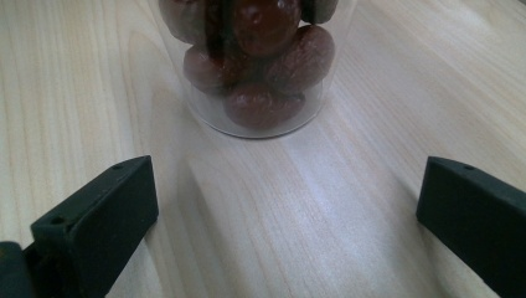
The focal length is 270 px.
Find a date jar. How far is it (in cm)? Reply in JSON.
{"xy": [254, 49], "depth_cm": 7.6}
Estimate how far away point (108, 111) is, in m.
0.116
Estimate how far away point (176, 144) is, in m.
0.108
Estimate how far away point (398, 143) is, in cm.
10.9
